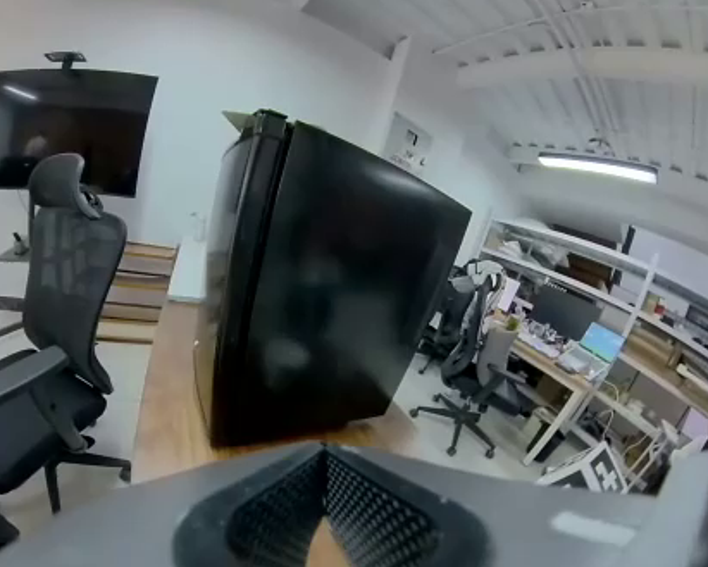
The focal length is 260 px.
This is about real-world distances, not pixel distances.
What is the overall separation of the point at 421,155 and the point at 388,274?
7.392ft

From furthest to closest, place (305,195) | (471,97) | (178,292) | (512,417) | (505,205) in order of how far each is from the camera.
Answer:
(505,205) → (471,97) → (512,417) → (178,292) → (305,195)

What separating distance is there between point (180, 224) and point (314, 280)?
174.6 cm

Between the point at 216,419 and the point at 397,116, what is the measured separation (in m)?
2.39

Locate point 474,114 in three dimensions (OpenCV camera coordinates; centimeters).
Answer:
(137.7, -189.6, 263.1)

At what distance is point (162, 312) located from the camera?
0.66 meters

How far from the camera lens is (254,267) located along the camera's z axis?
0.28 m

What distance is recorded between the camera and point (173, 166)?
1.44 metres

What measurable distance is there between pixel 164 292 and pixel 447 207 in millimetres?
1818

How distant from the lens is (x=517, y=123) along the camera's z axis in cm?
262.8

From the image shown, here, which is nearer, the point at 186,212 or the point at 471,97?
the point at 186,212

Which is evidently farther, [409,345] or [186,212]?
[186,212]

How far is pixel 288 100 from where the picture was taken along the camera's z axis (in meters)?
1.69

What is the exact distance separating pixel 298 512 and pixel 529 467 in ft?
7.74

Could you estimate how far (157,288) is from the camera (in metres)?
1.47

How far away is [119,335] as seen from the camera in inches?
50.41

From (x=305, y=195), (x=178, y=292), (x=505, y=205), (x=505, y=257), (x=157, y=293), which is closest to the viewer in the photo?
(x=305, y=195)

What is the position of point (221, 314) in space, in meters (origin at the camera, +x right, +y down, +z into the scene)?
(-0.162, 0.036, 0.289)

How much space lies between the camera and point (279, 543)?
6.3 centimetres

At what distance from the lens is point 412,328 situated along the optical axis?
0.47 metres

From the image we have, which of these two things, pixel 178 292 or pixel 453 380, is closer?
pixel 178 292

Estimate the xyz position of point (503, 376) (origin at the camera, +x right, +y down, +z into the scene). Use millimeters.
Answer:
(890, 516, 1382)

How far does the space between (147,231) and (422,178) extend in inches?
90.67
